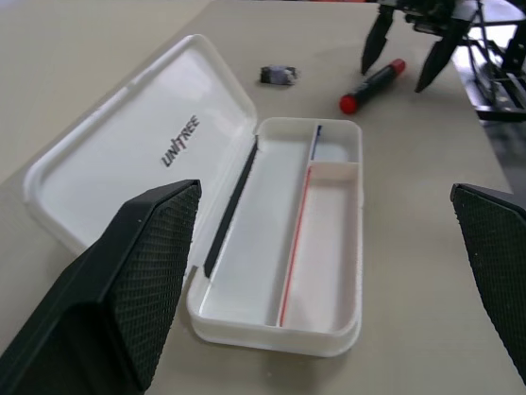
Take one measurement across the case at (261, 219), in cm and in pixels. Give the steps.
True span ≈ 15.6 cm
Edge pixels: (98, 109), (360, 286)
Apparent span = √((360 - 98)² + (286 - 109)²) = 316 px
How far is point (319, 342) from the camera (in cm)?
16.7
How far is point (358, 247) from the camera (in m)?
0.21
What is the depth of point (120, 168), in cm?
18.4
